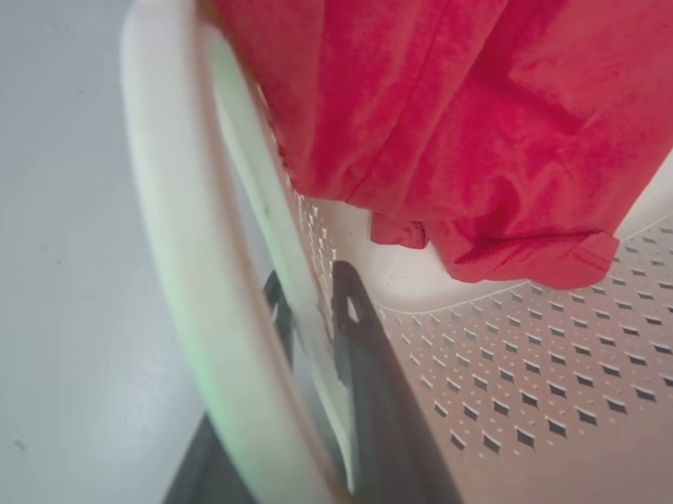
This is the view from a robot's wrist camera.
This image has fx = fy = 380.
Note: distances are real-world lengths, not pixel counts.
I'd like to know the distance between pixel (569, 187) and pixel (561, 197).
0.7 centimeters.

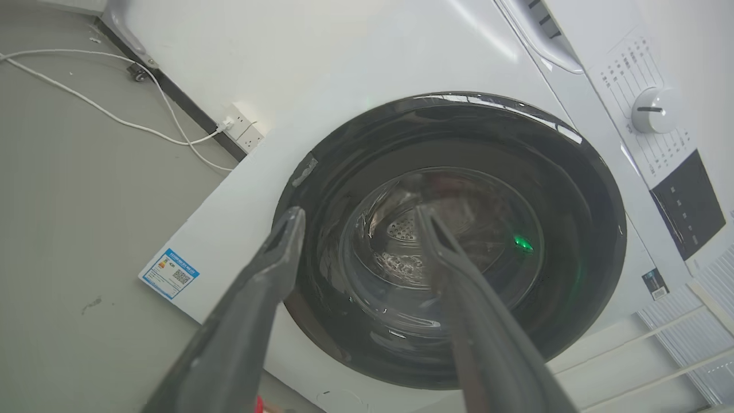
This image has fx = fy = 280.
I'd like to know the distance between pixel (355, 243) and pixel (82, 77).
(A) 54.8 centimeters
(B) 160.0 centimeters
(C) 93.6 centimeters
C

